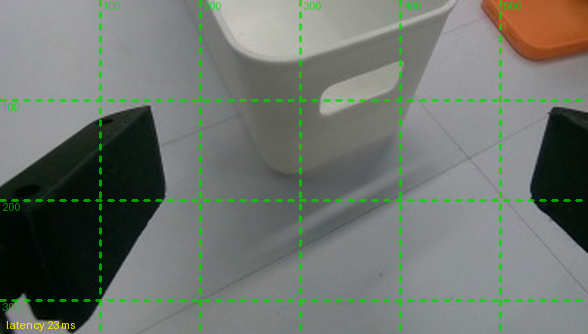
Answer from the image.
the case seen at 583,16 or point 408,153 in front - Point 408,153
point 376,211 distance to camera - 0.20 m
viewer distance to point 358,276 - 0.18 m
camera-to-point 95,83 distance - 0.26 m
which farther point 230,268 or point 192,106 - Point 192,106
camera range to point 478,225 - 0.19 m
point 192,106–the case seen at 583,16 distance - 0.30 m
